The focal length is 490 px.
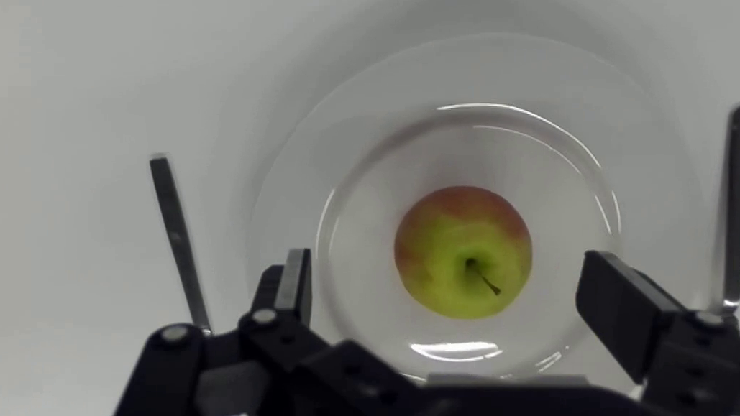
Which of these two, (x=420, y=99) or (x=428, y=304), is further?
(x=420, y=99)

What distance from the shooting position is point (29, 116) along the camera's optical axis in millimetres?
272

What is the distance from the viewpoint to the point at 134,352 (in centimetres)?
31.0

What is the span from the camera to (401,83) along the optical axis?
0.260 metres

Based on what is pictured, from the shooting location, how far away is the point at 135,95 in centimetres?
27.2

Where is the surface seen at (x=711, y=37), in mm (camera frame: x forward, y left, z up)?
(280, -187, 94)

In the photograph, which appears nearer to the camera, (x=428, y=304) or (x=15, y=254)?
(x=428, y=304)

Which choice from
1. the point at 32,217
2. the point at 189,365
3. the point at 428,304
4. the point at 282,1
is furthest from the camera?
the point at 32,217

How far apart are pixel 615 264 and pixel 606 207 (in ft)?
0.513

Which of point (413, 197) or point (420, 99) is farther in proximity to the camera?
point (413, 197)

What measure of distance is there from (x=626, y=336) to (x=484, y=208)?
0.345 ft

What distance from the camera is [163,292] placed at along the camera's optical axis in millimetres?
301

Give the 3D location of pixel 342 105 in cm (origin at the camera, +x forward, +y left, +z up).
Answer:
(26.0, 1.5, 5.4)

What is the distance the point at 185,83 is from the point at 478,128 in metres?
0.166

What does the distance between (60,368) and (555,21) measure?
1.210 feet

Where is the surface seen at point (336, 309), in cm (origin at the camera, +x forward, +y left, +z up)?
(29.9, 2.0, -6.2)

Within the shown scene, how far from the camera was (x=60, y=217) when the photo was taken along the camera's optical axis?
0.287 metres

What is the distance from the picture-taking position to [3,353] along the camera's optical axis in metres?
0.307

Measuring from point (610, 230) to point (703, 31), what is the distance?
119 millimetres

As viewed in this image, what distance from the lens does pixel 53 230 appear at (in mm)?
289

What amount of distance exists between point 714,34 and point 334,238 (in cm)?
23.8

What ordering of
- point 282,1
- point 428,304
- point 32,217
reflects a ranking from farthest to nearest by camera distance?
point 32,217, point 282,1, point 428,304

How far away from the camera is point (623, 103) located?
0.890 feet
